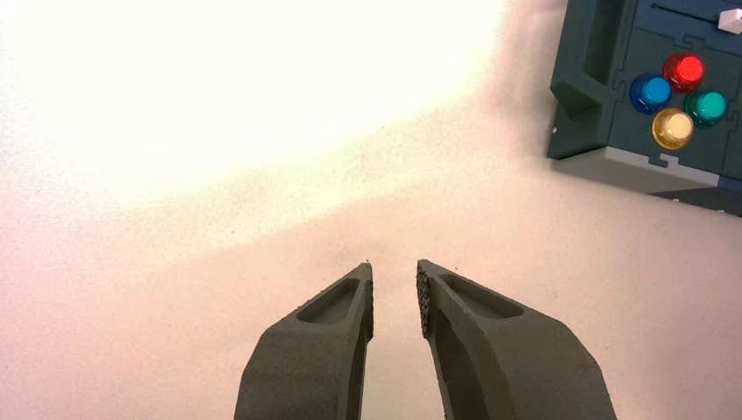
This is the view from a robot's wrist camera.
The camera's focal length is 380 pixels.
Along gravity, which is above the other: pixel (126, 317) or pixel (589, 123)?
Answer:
Pixel (589, 123) is higher.
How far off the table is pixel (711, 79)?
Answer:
It's 8.7 centimeters up.
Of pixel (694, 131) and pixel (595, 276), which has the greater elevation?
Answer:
Pixel (694, 131) is higher.
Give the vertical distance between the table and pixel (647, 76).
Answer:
It's 9.1 centimeters up.
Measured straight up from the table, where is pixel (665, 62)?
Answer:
Its height is 8.7 centimeters.
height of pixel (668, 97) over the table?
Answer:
It's 9.5 centimeters up.
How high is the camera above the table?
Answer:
It's 37.4 centimeters up.
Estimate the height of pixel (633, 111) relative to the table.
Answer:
Its height is 8.7 centimeters.
